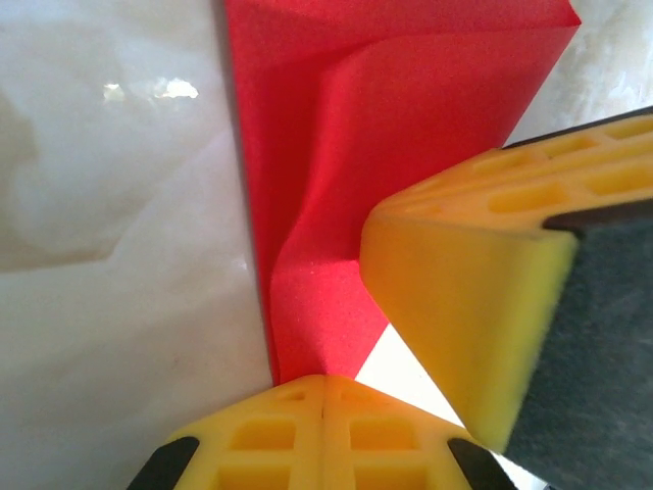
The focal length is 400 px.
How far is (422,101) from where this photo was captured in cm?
8.5

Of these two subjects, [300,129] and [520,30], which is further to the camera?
[520,30]

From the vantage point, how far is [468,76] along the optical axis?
0.300ft

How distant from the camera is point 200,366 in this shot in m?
0.073

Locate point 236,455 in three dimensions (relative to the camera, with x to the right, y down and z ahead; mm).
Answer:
(-12, 31, 59)

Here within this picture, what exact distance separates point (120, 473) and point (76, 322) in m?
0.032

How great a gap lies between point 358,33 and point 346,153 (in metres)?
0.021

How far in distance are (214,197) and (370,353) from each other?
2.40 inches

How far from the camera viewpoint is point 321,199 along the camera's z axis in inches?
3.01

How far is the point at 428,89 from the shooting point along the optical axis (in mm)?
85

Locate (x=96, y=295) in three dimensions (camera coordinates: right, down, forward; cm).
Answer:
(-3.2, 0.7, 5.8)

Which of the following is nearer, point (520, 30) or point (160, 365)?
point (160, 365)

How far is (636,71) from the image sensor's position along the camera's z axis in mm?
152

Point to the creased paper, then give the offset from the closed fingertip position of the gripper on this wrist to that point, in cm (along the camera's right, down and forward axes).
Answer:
(327, 235), offset (0.1, -3.7, -1.3)

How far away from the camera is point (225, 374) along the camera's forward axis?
0.252 feet

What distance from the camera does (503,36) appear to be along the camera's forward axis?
94 millimetres

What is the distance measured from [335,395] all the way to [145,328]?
0.038 metres
